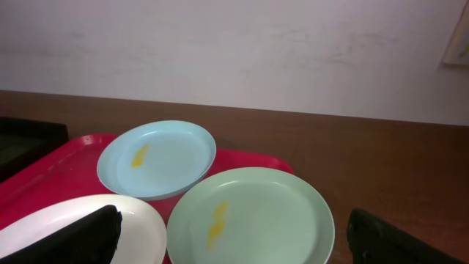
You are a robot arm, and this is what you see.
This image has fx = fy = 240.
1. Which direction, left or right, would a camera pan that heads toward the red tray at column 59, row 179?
Left.
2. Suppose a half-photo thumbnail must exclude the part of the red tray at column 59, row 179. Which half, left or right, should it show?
Right.
